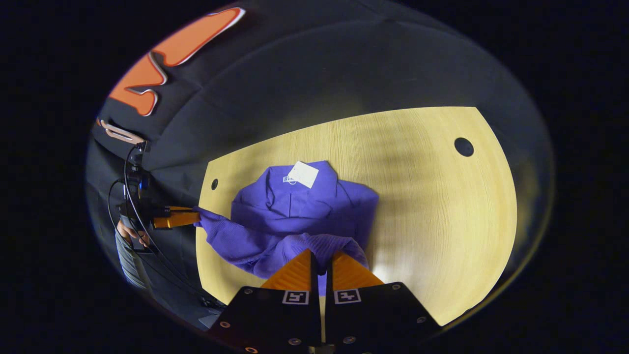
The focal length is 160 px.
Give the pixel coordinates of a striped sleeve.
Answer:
(128, 263)

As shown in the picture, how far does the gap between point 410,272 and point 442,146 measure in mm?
301

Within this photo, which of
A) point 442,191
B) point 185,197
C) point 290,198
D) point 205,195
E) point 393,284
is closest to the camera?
point 393,284

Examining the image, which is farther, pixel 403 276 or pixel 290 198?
pixel 290 198

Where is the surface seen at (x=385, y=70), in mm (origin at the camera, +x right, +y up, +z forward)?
(120, 216, 185)

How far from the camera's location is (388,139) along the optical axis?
0.318 meters

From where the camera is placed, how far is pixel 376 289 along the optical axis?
6.3 centimetres

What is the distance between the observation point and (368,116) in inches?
14.13

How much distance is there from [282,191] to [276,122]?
20.3 cm

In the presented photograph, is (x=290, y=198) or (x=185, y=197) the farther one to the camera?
(x=185, y=197)

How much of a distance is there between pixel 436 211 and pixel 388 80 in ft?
0.959

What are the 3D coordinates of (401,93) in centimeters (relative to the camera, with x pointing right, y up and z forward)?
(18.4, 21.4, 25.0)

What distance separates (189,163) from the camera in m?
0.583

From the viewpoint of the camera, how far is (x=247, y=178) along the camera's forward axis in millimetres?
468

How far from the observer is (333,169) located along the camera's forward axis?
350 mm

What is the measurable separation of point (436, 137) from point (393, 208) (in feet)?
0.697

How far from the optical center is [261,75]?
0.192 metres

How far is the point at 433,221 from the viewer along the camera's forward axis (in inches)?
8.85
